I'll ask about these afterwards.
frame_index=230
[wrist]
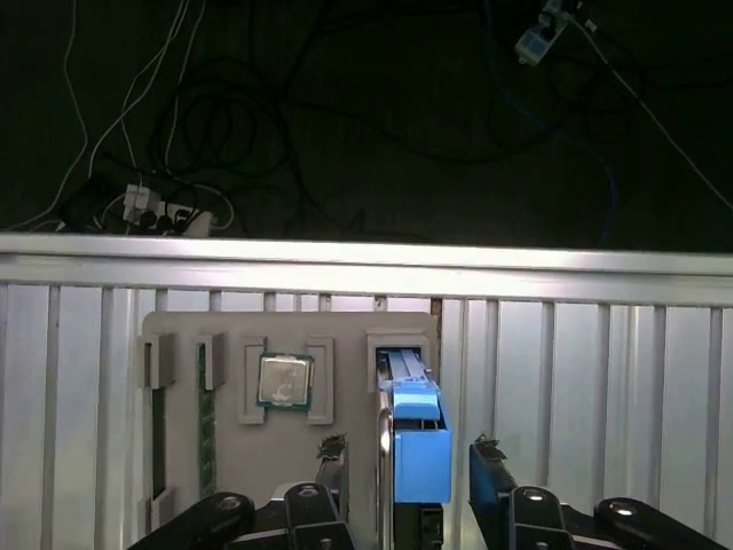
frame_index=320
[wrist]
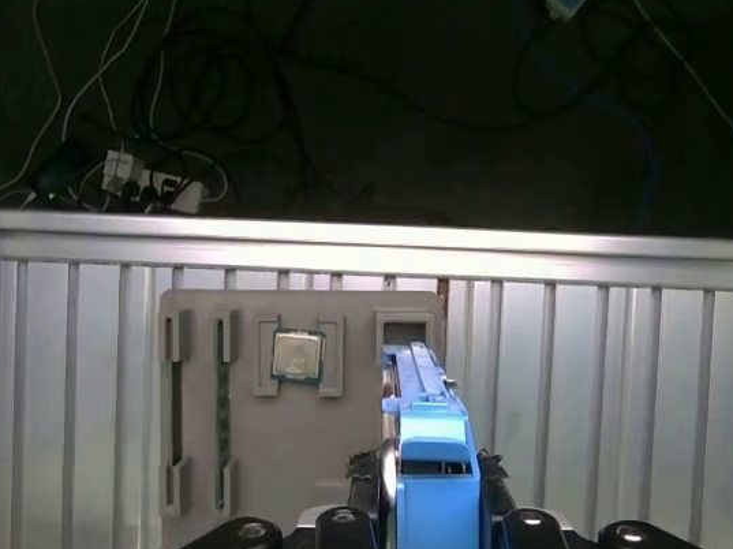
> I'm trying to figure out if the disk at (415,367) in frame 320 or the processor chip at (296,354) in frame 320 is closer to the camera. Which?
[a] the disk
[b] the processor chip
a
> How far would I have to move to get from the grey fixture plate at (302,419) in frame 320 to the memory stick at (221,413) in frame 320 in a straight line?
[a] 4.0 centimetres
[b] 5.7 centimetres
b
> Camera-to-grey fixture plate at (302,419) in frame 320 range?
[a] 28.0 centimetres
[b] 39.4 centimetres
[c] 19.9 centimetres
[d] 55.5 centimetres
b
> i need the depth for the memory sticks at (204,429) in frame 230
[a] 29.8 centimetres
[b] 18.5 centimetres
a
